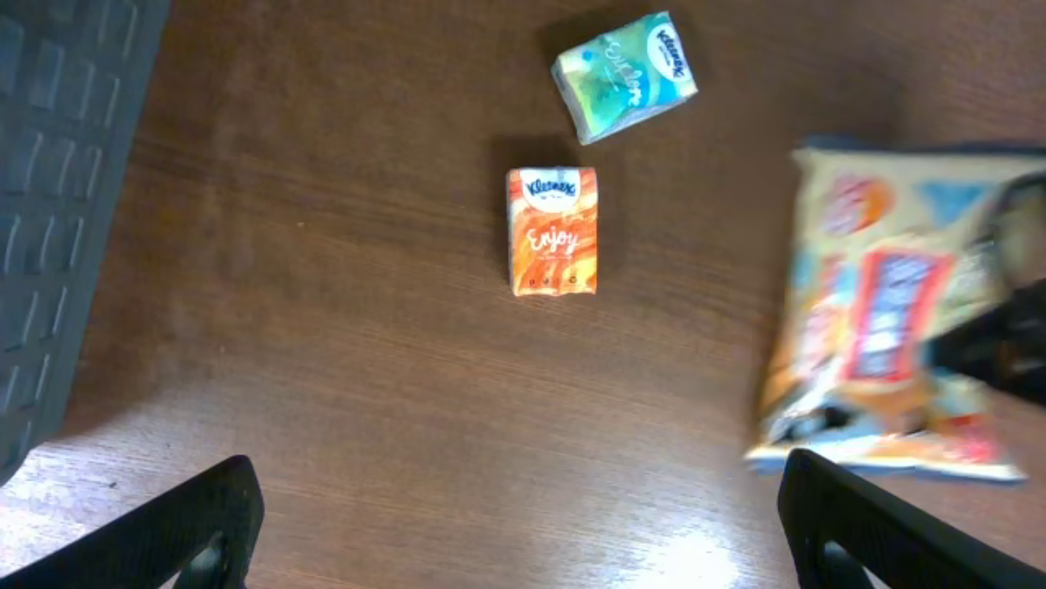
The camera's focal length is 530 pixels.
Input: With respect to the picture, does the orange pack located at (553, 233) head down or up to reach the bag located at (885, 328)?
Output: Down.
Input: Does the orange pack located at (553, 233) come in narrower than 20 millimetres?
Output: No.
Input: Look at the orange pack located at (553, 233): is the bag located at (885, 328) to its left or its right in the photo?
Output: Right.
